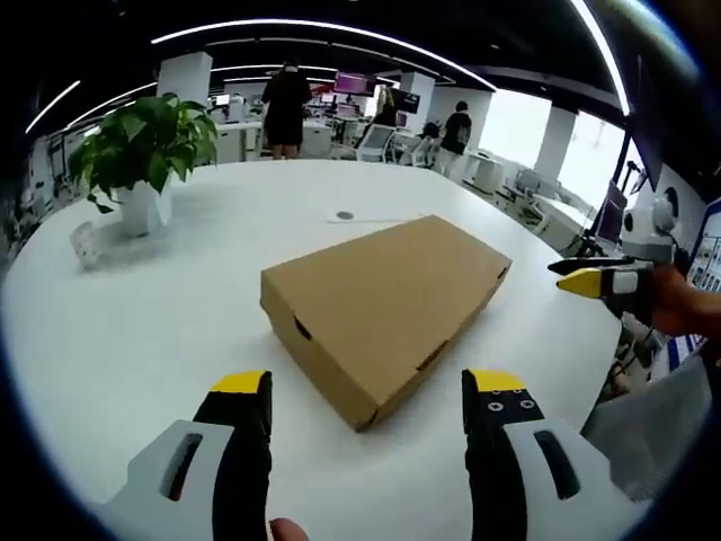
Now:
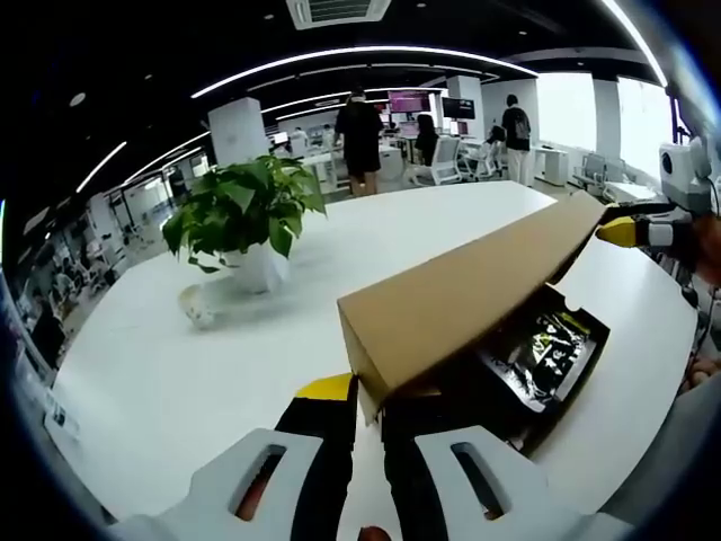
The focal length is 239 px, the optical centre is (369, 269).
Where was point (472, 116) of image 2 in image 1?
[414, 111]
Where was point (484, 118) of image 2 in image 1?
[428, 117]
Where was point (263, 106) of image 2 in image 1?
[214, 64]
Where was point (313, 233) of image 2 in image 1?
[209, 186]
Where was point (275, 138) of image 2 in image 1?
[217, 99]
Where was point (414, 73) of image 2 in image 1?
[371, 61]
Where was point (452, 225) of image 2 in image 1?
[347, 193]
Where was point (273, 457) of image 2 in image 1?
on the gripper
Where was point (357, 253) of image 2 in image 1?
[240, 205]
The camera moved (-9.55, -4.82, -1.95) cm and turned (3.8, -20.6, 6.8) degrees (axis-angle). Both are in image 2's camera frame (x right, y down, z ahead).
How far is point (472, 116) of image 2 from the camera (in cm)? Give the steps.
Same point in image 1: (414, 111)
Lens distortion: too large to triangulate
Depth ~ 315.1 cm
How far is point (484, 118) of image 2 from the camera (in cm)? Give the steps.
Same point in image 1: (428, 117)
Lens distortion: too large to triangulate
Depth ~ 518.3 cm
